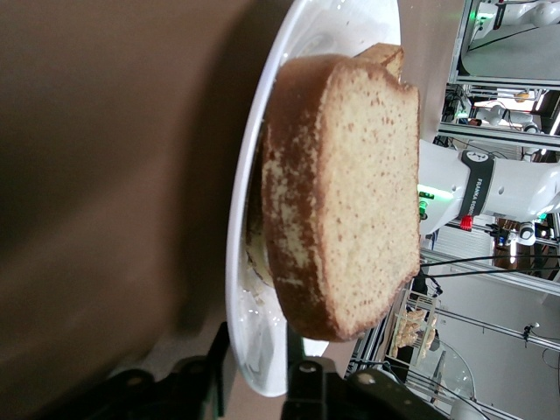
distance camera the spot at (17, 190)
Measure in meters. Reply in plain English.
=> Maybe 0.073 meters.
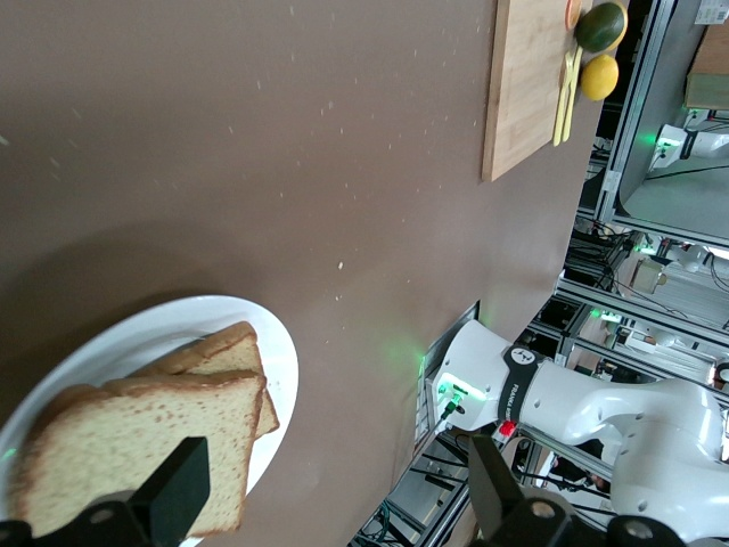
distance camera the spot at (47, 450)
Measure in meters. Reply in plain English.
=> Maybe 0.226 meters.
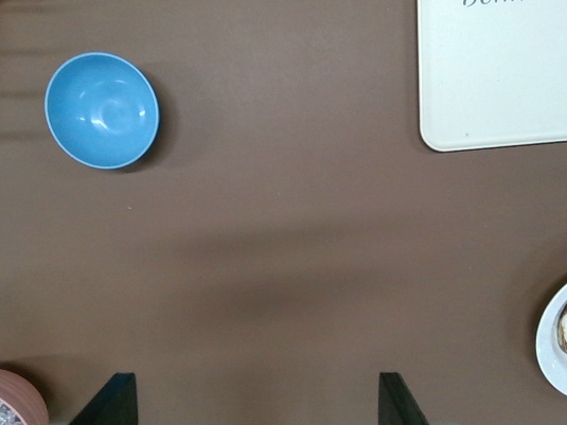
distance camera the spot at (227, 43)
Measure in meters. Reply in plain English.
=> Maybe 0.528 meters.
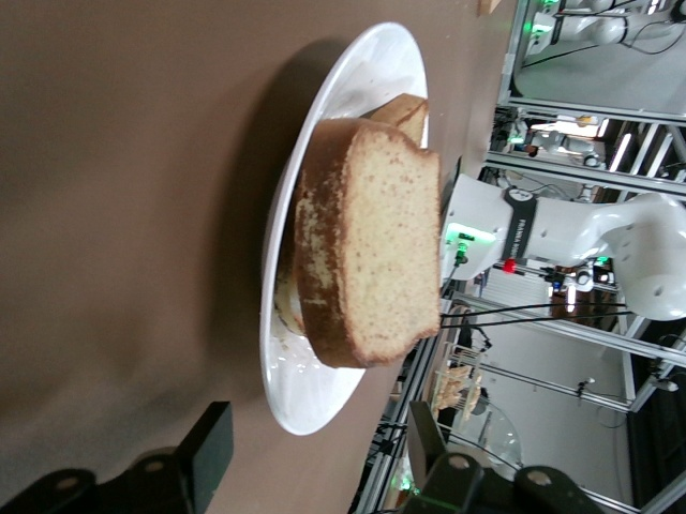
distance camera the spot at (3, 312)
Measure in meters. Reply in plain English.
=> Maybe 0.095 meters.
